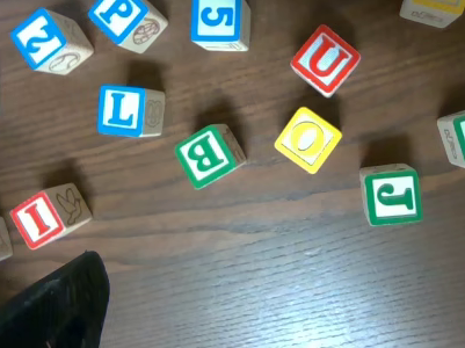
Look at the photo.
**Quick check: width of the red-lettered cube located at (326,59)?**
~3.0 centimeters

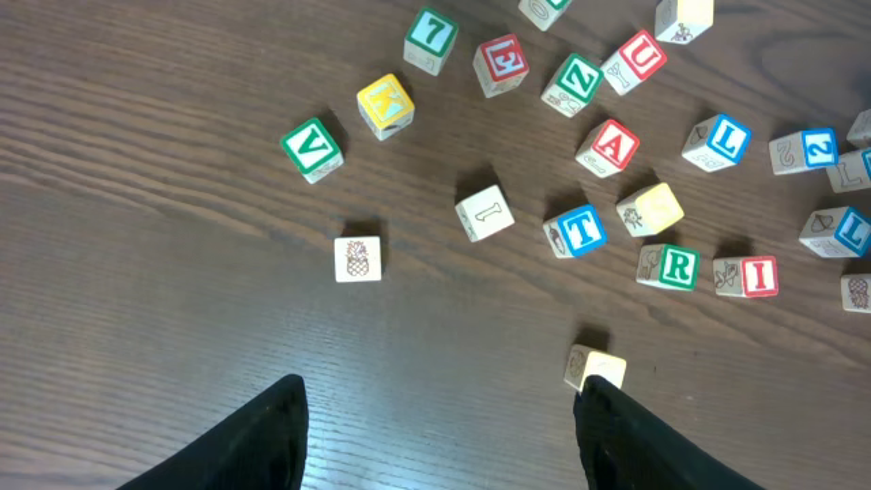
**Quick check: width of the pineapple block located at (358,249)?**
~3.0 centimeters

